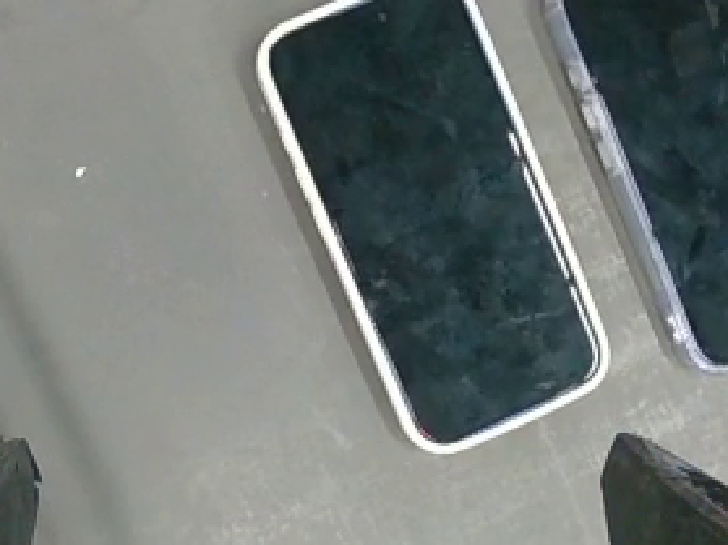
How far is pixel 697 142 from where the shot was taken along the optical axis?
14.14 inches

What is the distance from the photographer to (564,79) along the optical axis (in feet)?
1.189

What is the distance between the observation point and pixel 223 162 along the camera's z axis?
33.9cm

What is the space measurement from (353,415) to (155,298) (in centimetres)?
7.7

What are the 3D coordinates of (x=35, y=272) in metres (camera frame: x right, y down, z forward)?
(-0.107, 0.000, 0.327)

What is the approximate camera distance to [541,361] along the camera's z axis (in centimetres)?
34.6

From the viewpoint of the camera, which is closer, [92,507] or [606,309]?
[92,507]

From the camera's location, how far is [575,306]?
0.349 metres

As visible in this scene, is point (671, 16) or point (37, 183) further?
point (671, 16)

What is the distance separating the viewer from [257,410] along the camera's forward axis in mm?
339

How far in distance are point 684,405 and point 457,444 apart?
8.8 cm

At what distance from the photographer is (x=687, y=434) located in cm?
36.6

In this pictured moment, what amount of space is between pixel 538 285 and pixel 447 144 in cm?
5.6

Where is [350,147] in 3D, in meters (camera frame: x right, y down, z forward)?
(-0.005, -0.040, 0.336)

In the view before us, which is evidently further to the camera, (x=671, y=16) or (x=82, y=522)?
(x=671, y=16)

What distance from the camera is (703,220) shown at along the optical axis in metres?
0.359

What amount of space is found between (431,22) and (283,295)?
0.102 meters

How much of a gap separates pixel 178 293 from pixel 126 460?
58 mm

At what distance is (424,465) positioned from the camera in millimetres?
349

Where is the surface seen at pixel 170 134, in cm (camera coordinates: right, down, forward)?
(-6.4, -4.5, 33.6)

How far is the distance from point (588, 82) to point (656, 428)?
12.3 cm
